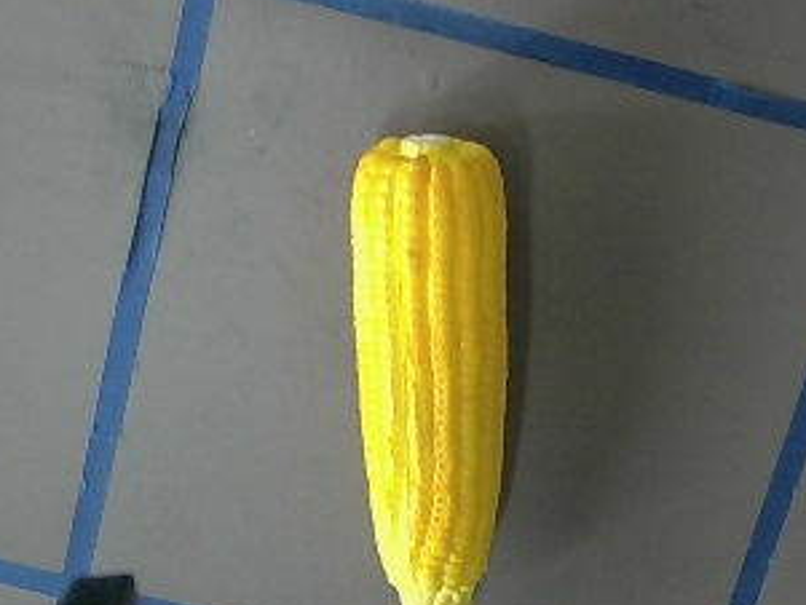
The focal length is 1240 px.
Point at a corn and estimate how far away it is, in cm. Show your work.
Pixel: (424, 191)
Edges: (360, 397), (504, 397)
Size in the image = 504 − 360 = 144 px
Actual size ≈ 4.7 cm
Distance from the camera = focal length × actual size / size in the image = 1240 × 4.7 / 144 = 40.5 cm
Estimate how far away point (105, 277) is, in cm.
43.7
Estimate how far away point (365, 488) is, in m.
0.452
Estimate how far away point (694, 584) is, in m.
0.455
